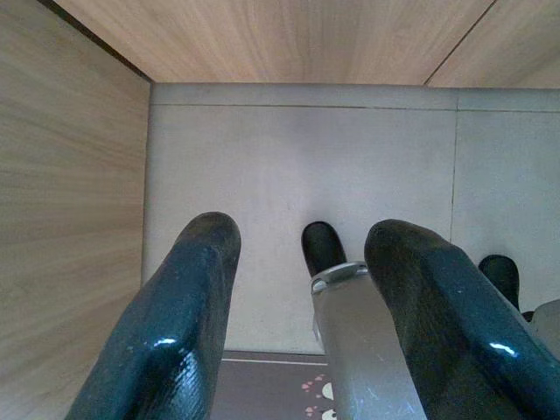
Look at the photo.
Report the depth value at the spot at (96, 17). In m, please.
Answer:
roughly 0.418 metres
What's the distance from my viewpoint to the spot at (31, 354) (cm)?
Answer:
roughly 42.4 centimetres
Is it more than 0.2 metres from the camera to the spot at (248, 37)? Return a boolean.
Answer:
true
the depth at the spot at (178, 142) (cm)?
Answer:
roughly 67.3 centimetres
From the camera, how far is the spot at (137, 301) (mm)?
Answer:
roughly 60 millimetres
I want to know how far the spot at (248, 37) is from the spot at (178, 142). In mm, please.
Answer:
roughly 284 millimetres
